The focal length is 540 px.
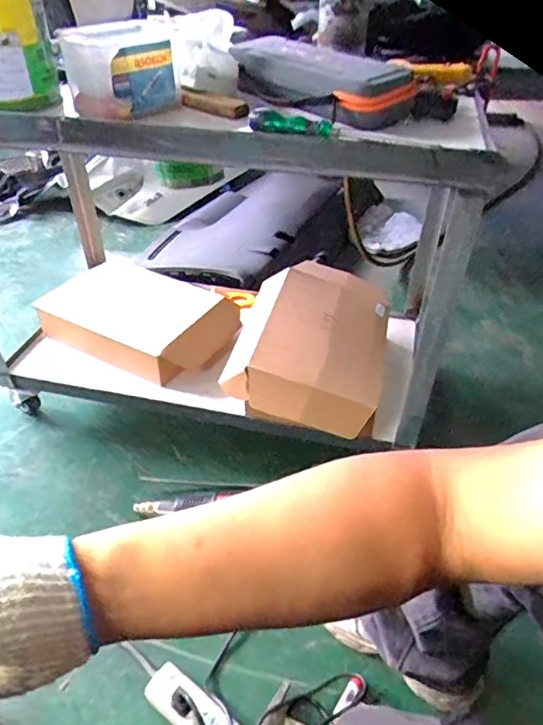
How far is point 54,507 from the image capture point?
3.639 ft

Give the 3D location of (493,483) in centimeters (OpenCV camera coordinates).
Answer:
(14.0, 7.7, 34.2)

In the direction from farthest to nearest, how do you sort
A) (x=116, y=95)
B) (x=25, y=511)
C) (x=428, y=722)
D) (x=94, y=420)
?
1. (x=94, y=420)
2. (x=25, y=511)
3. (x=116, y=95)
4. (x=428, y=722)

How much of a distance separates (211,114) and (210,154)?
0.341 ft

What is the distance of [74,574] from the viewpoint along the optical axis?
0.288 m

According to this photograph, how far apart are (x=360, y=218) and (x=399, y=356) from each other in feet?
3.284

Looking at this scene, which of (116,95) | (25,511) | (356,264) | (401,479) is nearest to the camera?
(401,479)

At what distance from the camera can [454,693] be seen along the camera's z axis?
0.762 meters

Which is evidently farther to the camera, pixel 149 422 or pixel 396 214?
pixel 396 214

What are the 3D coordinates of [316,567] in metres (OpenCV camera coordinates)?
(0.028, 0.124, 0.330)

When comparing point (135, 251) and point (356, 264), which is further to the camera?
point (135, 251)

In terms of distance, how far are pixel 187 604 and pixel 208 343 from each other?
951mm

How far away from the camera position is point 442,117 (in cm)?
83.6

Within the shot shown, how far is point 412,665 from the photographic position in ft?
2.491

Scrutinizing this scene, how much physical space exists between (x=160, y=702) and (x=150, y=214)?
5.336 feet

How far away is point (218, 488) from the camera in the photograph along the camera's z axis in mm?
1075

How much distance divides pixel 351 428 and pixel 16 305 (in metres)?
1.165

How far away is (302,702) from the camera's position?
790 millimetres

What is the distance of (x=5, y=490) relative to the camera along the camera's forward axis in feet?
3.684

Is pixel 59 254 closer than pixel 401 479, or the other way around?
pixel 401 479

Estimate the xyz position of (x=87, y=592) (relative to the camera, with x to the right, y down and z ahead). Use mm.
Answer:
(-98, 123, 289)

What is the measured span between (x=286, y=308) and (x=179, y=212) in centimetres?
111.6

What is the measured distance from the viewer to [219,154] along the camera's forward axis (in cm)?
75.0
